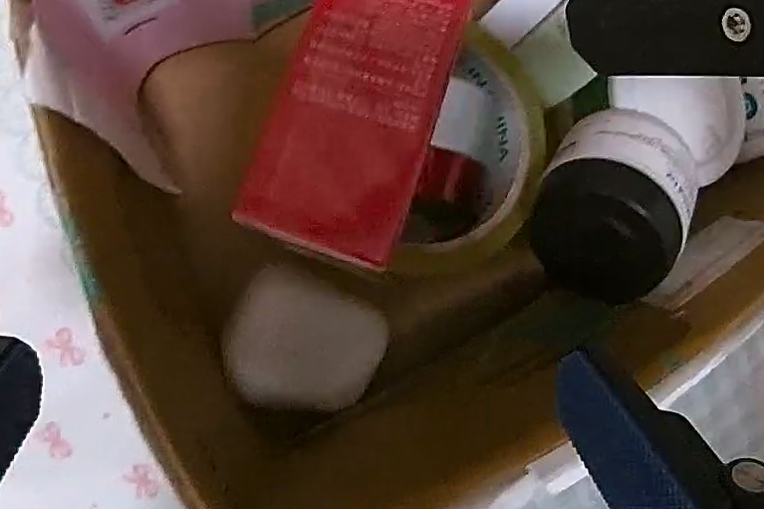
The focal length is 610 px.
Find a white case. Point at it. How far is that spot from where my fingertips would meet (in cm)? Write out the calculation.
Where the fingertips would meet: at (297, 338), depth ≈ 13.1 cm
White case: at (307, 344), depth ≈ 18.5 cm
Forward = object depth - fingertip depth = 18.5 - 13.1 = 5.4 cm
Right of the fingertips ≈ 0.3 cm
Down from the fingertips ≈ 1.6 cm
Total distance = √(forward² + right² + down²) = √(5.4² + 0.3² + 1.6²) = 5.6 cm
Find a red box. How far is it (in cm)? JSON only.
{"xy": [362, 90], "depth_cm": 14.4}
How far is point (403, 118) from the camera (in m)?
0.143
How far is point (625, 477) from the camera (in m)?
0.077
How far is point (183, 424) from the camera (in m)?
0.129
